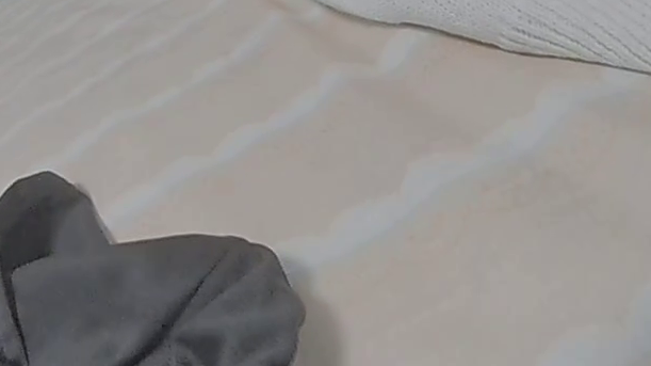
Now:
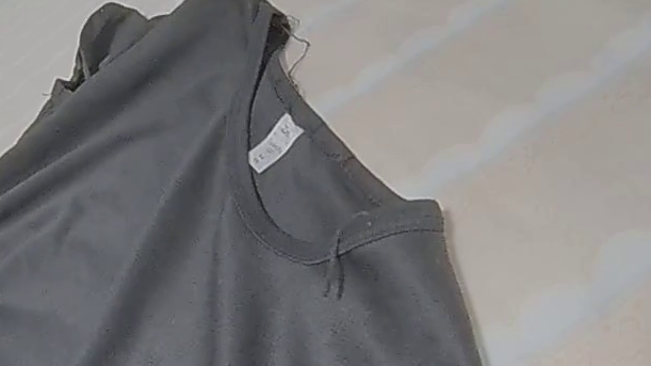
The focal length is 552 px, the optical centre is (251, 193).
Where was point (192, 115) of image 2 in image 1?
out of view
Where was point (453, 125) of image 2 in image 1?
out of view
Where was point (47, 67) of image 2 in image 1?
out of view
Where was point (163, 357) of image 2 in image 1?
out of view
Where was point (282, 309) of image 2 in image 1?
out of view
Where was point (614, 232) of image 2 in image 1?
out of view
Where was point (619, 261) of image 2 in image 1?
out of view
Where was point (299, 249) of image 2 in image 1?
out of view
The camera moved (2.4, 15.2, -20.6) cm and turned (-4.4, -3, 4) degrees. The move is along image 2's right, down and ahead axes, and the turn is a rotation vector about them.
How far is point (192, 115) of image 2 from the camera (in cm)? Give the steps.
In image 1: out of view, so can't triangulate
Estimated depth ≈ 32.4 cm
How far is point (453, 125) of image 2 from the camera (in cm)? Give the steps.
In image 1: out of view, so can't triangulate
Estimated depth ≈ 22.7 cm
